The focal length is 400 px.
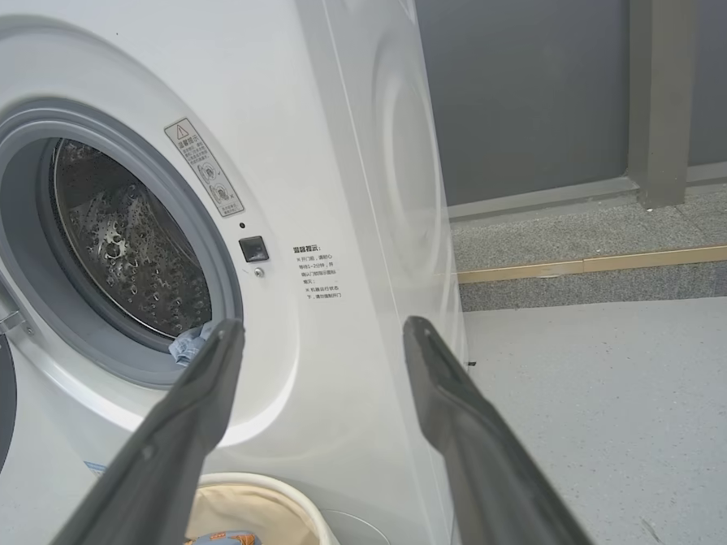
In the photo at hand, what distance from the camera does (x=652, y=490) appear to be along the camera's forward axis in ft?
1.859

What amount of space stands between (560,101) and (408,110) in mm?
766

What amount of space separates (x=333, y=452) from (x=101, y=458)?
43.9 cm

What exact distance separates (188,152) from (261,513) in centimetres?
41.4

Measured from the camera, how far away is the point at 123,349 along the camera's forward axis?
0.517 meters

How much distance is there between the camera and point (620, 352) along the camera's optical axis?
31.82 inches

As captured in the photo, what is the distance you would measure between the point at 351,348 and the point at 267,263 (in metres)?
0.103

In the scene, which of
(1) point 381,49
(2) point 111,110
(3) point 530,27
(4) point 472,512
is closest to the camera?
(4) point 472,512

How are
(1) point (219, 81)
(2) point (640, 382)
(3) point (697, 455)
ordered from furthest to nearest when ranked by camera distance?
(2) point (640, 382)
(3) point (697, 455)
(1) point (219, 81)

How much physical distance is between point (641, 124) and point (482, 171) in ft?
1.229

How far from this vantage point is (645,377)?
74.2cm

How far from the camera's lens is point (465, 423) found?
3.03 inches

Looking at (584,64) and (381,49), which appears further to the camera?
(584,64)

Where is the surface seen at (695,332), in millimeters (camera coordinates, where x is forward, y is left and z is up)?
(808, -630, -115)

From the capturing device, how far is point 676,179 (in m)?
1.033

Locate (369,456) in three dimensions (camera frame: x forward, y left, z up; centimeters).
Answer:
(40.4, -0.5, -18.4)

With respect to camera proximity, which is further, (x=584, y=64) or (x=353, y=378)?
(x=584, y=64)

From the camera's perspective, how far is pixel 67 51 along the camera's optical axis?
0.293 metres

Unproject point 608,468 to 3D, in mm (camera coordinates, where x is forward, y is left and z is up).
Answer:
(609, -354, -284)

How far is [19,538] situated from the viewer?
27.54 inches

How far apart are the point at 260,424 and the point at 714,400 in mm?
709

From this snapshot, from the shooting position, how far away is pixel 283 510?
1.485 ft

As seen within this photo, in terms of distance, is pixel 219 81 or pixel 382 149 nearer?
pixel 219 81
